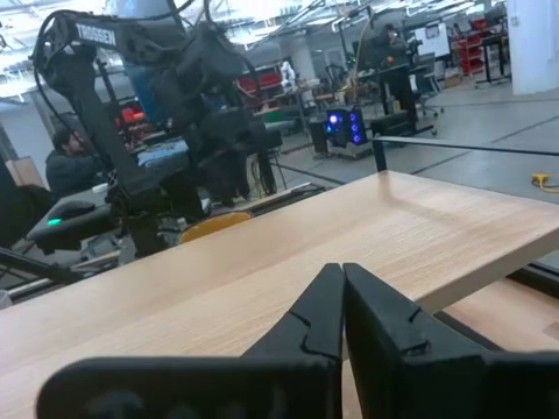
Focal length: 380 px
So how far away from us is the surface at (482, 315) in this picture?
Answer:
34.7cm.
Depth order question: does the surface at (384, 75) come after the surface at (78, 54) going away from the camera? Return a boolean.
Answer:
True
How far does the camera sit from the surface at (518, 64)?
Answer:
403.2cm.
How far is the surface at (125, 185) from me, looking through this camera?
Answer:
69.7cm.
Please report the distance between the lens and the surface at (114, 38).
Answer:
58.5cm.
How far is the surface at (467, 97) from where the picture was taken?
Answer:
483.0cm.
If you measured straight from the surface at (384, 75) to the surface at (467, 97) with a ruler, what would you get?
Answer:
145.0cm.
